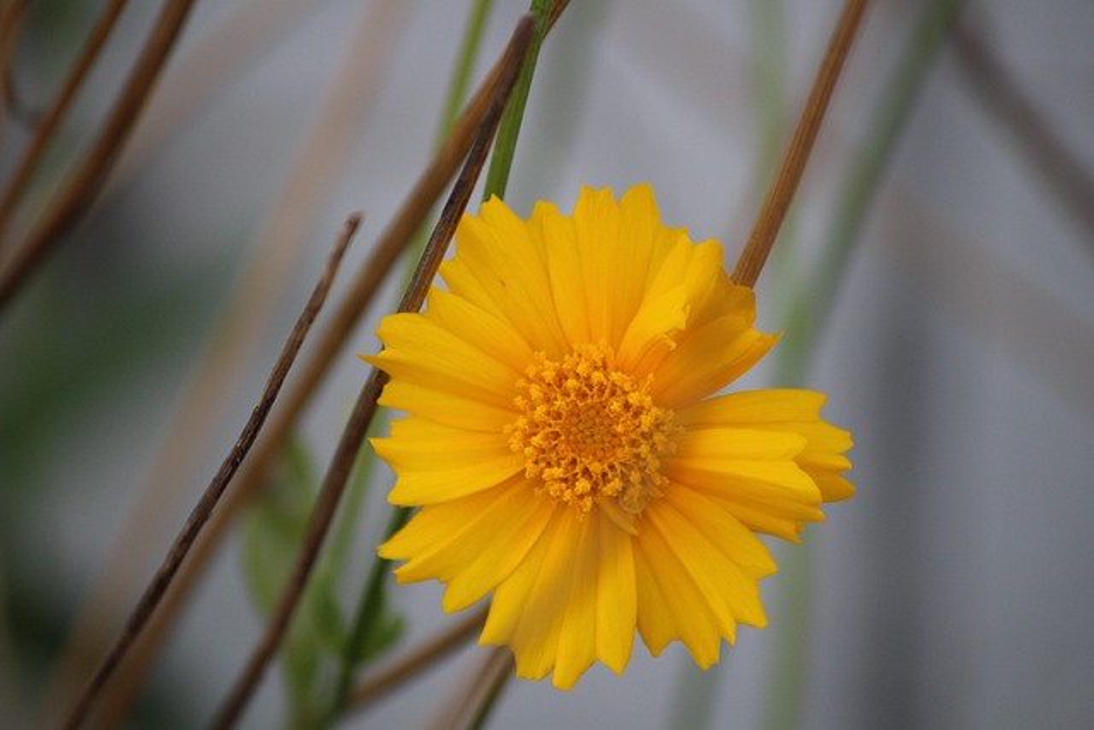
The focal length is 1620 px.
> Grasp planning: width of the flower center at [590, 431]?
0.7 in.
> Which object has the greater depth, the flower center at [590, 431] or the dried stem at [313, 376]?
The dried stem.
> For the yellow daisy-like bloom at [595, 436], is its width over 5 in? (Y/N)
N.
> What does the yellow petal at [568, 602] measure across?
0.5 in.
